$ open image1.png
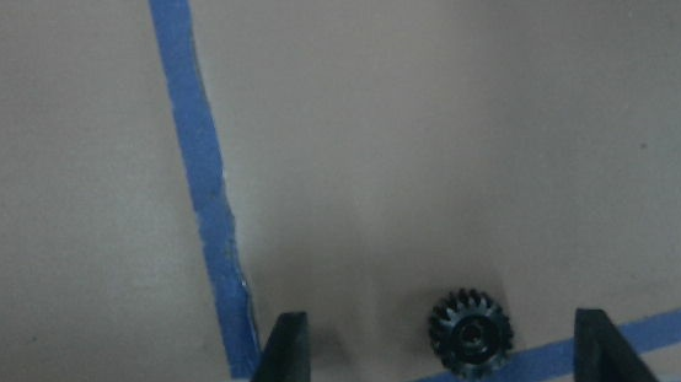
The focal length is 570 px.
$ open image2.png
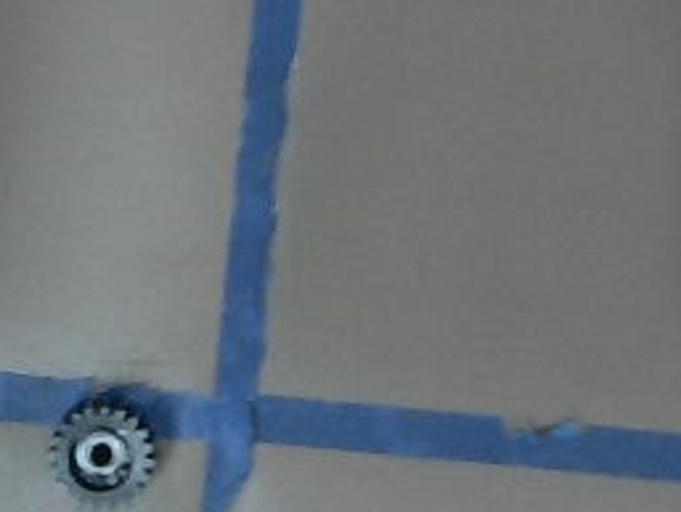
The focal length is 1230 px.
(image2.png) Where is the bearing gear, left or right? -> Left
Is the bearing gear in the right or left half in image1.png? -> Right
